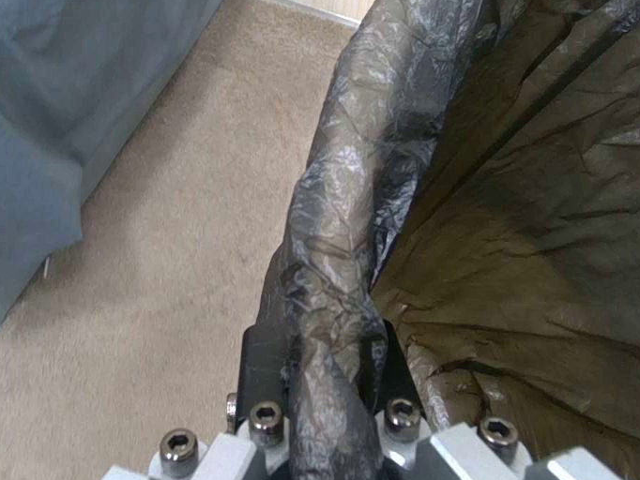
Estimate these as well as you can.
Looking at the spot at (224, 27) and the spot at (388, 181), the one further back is the spot at (224, 27).
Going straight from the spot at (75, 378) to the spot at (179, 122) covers 375 millimeters.
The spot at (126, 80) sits 562 millimeters from the camera.
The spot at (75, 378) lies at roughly 510 millimeters from the camera.
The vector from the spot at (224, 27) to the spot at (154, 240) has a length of 439 millimeters.
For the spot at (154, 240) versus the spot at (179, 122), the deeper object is the spot at (179, 122).
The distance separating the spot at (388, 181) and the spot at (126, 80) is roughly 511 millimeters.
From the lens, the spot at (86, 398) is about 501 millimeters away.
